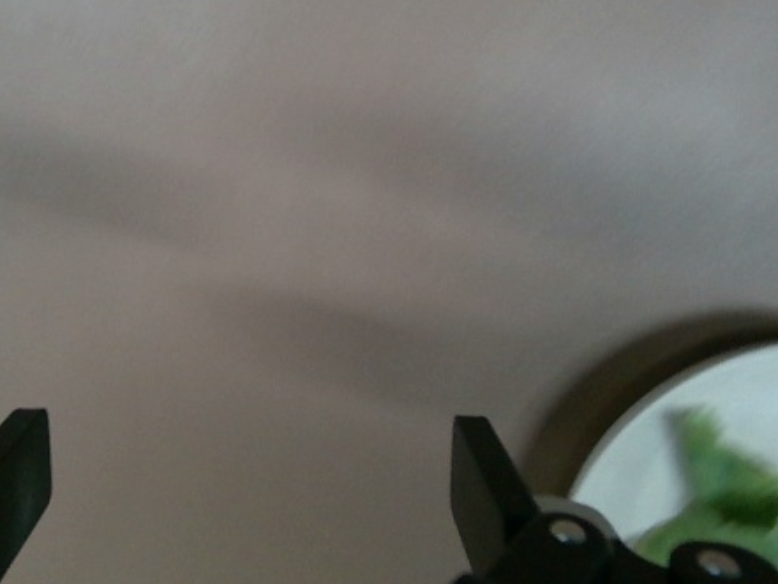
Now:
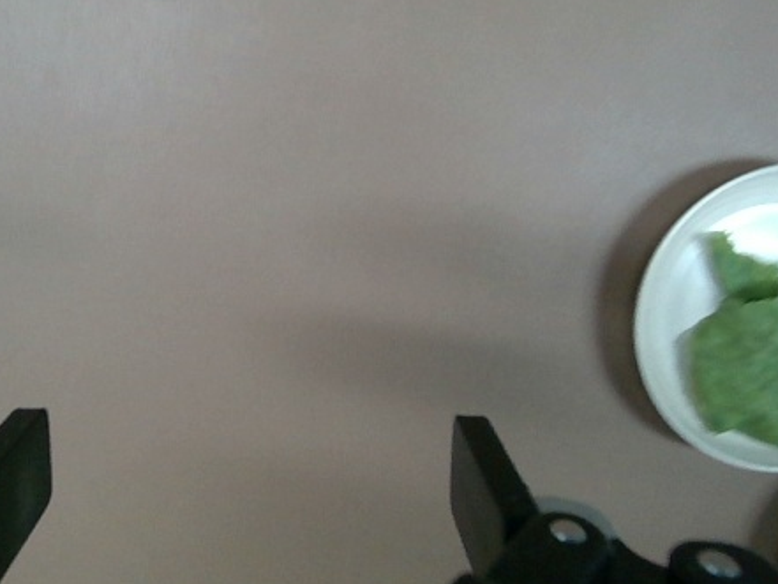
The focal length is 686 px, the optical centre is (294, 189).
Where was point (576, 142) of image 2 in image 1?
[506, 269]
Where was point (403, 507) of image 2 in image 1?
out of view
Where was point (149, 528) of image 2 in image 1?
out of view
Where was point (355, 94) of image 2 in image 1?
[175, 173]
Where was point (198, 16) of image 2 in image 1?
out of view
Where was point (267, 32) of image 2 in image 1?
[41, 67]
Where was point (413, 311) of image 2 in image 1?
[246, 482]
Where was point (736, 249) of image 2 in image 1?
[720, 441]
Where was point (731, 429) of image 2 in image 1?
out of view
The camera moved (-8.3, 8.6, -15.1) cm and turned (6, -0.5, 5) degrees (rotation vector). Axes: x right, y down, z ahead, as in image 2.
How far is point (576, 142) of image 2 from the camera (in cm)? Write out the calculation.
In image 1: (506, 269)
Lens distortion: small
Corrected for the turn = (506, 269) rotated by (-6, 0.5, -5) degrees = (526, 324)
Shift in y = 324 - 142 = 182 px
Pixels from centre = 324 - 189 = 135 px
Depth = (focal length × move down - pixels from centre × move ahead) / shift = (686 × 8.6 - 135 × (-15.1)) / 182 = (5899.6 - (-2038.5)) / 182 = 7938.1 / 182 = 43.6 cm
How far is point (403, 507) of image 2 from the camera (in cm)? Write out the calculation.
In image 1: out of view, so can't triangulate
Depth by eye ≈ 45.6 cm
